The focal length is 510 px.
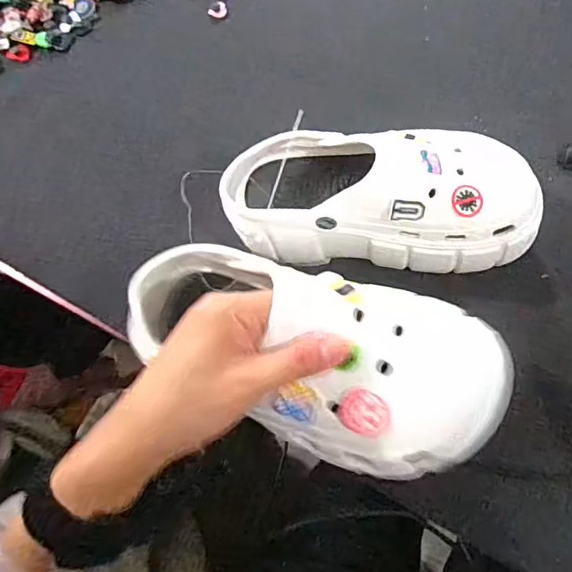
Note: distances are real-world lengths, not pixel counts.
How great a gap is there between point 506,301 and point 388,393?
16.9 cm

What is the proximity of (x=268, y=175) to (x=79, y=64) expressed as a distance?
12.49 inches

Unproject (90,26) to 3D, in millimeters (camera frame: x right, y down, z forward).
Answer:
(-224, -308, 605)

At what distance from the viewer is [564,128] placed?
1.387 ft

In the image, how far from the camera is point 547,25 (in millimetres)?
467

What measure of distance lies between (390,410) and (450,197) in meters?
0.152

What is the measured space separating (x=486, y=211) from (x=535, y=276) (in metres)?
0.085

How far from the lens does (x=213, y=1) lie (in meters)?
0.577

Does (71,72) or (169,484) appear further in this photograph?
(169,484)

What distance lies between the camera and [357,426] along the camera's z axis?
29.3cm

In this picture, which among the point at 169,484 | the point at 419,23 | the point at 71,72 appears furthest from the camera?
the point at 169,484

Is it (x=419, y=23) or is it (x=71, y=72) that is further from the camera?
(x=71, y=72)

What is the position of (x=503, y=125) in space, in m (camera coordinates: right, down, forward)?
(0.211, -0.155, 0.442)

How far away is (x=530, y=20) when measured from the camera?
0.474 meters

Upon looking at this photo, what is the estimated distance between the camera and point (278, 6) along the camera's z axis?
558 millimetres

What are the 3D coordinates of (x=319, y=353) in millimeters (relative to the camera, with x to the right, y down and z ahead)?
(21, 34, 278)

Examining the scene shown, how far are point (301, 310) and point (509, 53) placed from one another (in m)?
0.385

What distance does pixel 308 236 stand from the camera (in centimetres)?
39.2

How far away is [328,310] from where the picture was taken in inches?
11.47

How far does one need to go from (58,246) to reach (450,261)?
0.395 meters

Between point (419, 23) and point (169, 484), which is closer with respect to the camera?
point (419, 23)

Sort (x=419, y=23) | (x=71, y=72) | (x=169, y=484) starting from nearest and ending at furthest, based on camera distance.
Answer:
1. (x=419, y=23)
2. (x=71, y=72)
3. (x=169, y=484)

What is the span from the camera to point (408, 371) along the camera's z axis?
0.936 ft
